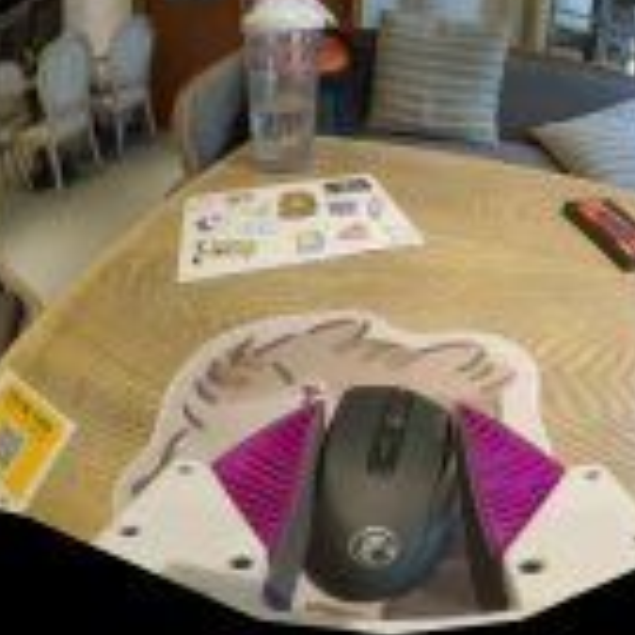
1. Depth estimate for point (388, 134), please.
119.5 centimetres.
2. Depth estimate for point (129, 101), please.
256.2 centimetres.
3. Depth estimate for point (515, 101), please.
110.3 centimetres.
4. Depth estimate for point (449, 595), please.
15.0 centimetres.
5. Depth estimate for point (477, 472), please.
10.4 centimetres.
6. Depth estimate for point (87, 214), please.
210.6 centimetres.
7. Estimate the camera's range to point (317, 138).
58.9 centimetres.
